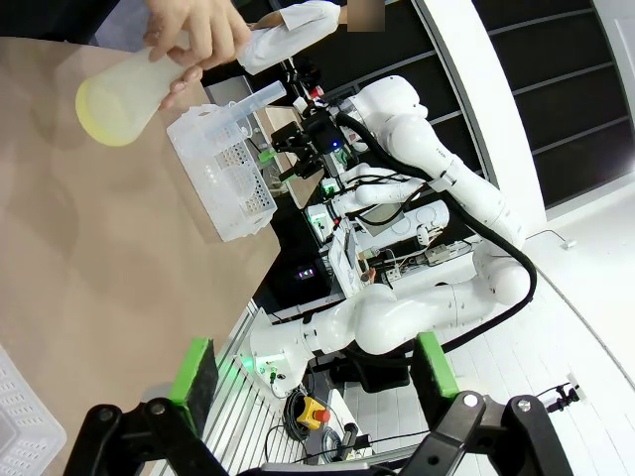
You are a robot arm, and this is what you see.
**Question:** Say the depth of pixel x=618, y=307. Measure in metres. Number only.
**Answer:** 2.52

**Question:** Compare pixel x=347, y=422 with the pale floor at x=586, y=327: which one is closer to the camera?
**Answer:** pixel x=347, y=422

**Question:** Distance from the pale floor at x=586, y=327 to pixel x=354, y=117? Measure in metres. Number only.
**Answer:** 3.27

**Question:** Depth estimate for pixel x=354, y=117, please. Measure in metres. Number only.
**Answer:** 0.69

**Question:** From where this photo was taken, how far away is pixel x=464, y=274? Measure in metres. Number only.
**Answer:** 4.40

